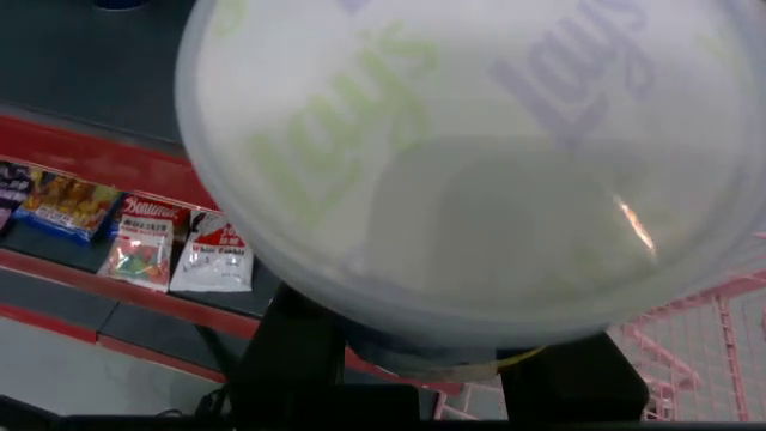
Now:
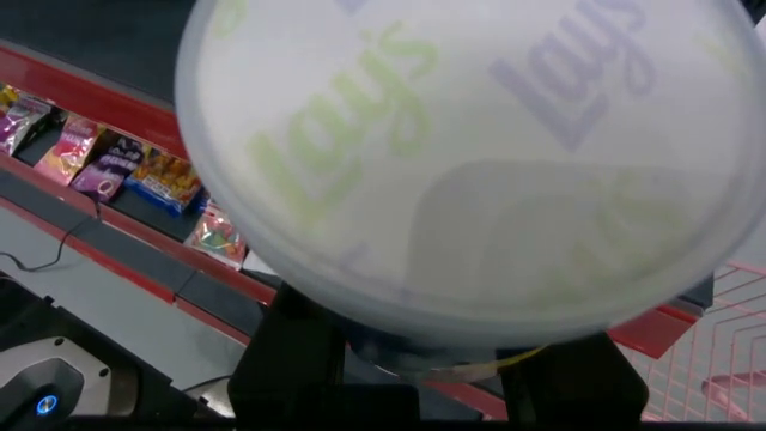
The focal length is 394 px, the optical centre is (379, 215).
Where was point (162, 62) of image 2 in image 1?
[38, 73]
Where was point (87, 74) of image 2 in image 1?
out of view
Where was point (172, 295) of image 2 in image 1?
[94, 333]
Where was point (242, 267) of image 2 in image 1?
[169, 289]
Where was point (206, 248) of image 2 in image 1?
[124, 275]
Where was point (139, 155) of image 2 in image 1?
[27, 183]
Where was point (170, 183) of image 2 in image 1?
[71, 210]
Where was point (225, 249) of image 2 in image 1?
[147, 273]
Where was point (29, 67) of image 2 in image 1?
out of view
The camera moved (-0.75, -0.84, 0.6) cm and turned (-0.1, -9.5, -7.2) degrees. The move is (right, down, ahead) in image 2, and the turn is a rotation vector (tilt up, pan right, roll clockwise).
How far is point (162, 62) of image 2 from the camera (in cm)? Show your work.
Match in image 1: (38, 73)
Lens distortion: small
With the camera's turn undone = (38, 73) rotated by (0.1, 9.5, 7.2) degrees = (156, 55)
Parallax in y = 55 - 62 = -7 px, too small to triangulate
Depth by eye ≈ 35.9 cm
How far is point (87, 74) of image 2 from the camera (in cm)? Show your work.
Match in image 1: out of view, so can't triangulate
Depth by eye ≈ 35.5 cm
